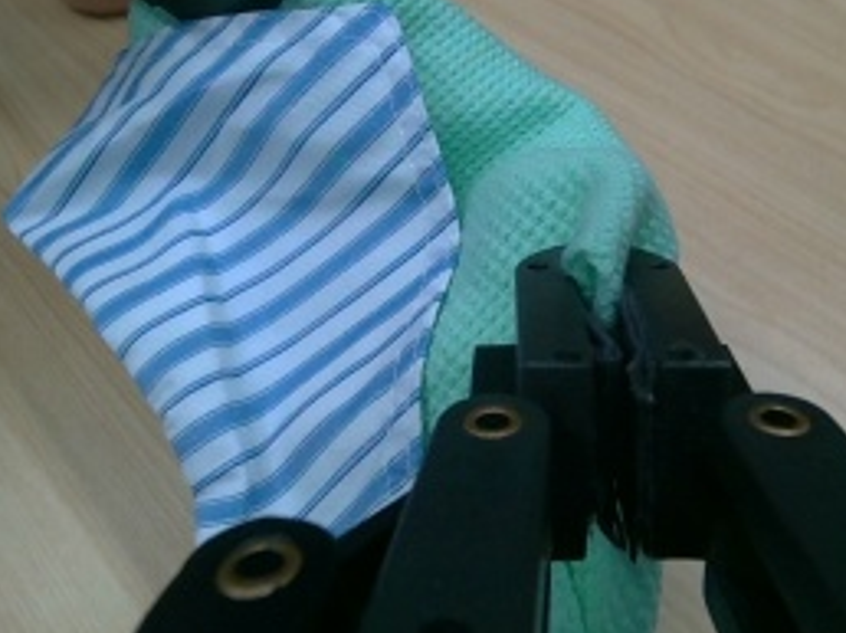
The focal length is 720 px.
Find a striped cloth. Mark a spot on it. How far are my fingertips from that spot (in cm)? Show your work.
Where the fingertips would meet: at (586, 297), depth: about 11.2 cm
Striped cloth: at (234, 211), depth: about 12.5 cm
Forward = object depth - fingertip depth = 12.5 - 11.2 = 1.3 cm
Right of the fingertips: about -6.1 cm
Down from the fingertips: about -1.4 cm
Total distance = sqrt(forward^2 + right^2 + down^2) = sqrt(1.3^2 + (-6.1)^2 + (-1.4)^2) = 6.4 cm
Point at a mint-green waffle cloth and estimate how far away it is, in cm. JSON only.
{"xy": [549, 175], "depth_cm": 11.0}
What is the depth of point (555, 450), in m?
0.074
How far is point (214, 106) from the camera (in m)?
0.121
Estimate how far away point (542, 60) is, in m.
0.288
